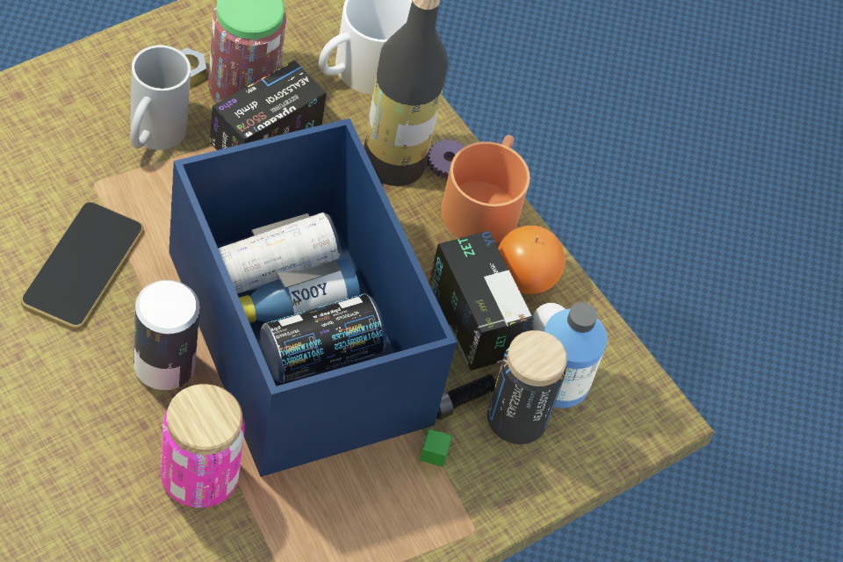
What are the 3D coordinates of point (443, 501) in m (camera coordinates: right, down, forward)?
(0.024, 0.233, 2.204)

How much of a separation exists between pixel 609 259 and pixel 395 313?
1.243 metres

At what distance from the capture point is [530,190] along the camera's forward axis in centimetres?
350.9

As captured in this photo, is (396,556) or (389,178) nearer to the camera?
(396,556)

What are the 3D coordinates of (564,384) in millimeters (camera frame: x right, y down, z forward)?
(154, 111, 2247)

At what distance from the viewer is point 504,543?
2186 mm

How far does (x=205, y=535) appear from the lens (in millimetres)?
2147

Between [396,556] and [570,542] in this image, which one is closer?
[396,556]

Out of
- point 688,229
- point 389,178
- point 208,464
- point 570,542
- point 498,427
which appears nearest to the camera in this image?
point 208,464

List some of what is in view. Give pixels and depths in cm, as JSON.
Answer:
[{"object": "bolt", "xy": [464, 394], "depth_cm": 225.4}, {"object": "can", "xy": [166, 335], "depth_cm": 213.9}]

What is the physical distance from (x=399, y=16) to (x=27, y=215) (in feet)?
1.662

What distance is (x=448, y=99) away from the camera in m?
3.596

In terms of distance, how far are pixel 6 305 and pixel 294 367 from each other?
334 mm

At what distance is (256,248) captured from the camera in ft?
7.335

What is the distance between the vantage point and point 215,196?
2266 millimetres

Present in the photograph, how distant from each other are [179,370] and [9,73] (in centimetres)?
47.4

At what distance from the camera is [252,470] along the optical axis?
2195 millimetres

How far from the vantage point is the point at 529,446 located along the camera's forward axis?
2.256m
